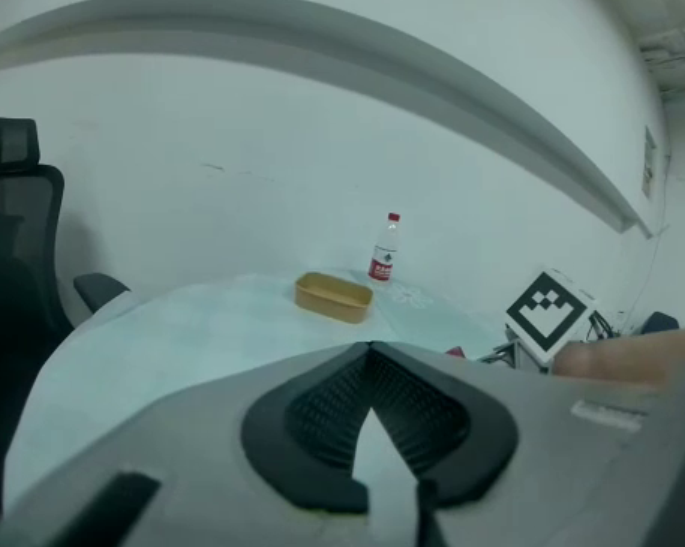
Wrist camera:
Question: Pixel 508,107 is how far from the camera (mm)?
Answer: Close to 578 mm.

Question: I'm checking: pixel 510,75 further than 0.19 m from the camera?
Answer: Yes

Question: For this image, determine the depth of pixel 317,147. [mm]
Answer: Looks like 632 mm.

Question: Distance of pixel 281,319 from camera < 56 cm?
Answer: Yes

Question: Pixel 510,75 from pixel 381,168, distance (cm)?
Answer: Looks like 57.9 cm.

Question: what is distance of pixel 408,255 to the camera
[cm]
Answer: The camera is 81.2 cm from pixel 408,255.

